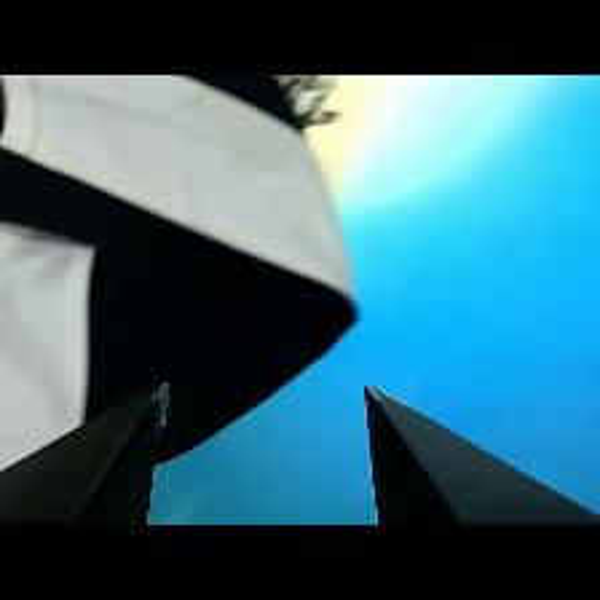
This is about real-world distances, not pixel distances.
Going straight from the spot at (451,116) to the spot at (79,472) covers 245 mm.
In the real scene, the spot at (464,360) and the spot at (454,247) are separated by 50 mm, point to point.
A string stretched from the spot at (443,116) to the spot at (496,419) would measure 135 mm.
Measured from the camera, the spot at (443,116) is 268 mm away.
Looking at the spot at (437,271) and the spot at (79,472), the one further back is the spot at (437,271).
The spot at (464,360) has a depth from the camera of 272 mm.
